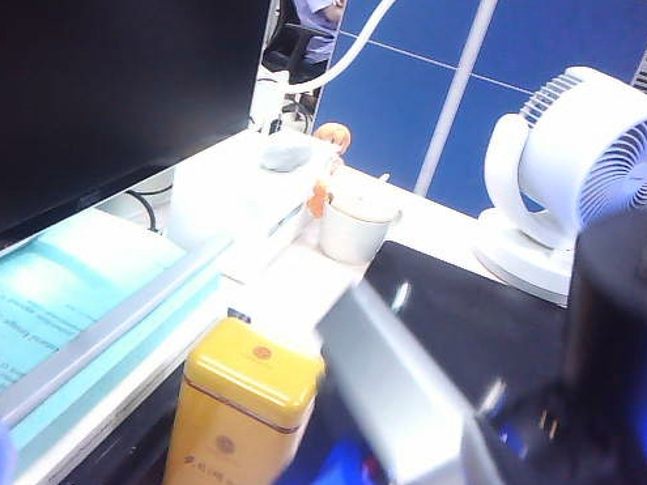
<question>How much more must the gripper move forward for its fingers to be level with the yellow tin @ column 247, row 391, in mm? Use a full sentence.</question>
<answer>The fingertips would draw even with the yellow tin @ column 247, row 391 after a forward move of 198 mm.</answer>
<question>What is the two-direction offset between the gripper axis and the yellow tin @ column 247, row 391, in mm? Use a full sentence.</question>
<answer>The alignment correction needed for the yellow tin @ column 247, row 391 in the gripper frame is 19 mm to the left and 212 mm down.</answer>
